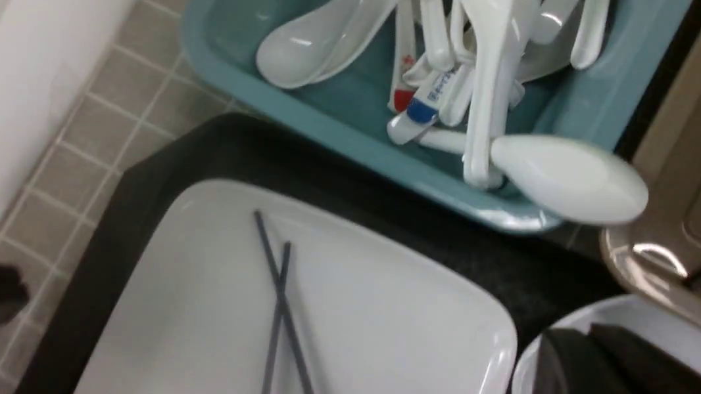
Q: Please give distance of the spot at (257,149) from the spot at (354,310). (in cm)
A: around 12.3 cm
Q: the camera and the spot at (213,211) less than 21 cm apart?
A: no
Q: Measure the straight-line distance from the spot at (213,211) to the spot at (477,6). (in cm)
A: around 20.3 cm
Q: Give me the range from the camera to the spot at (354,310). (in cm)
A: around 37.3 cm
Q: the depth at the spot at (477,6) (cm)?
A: around 33.9 cm
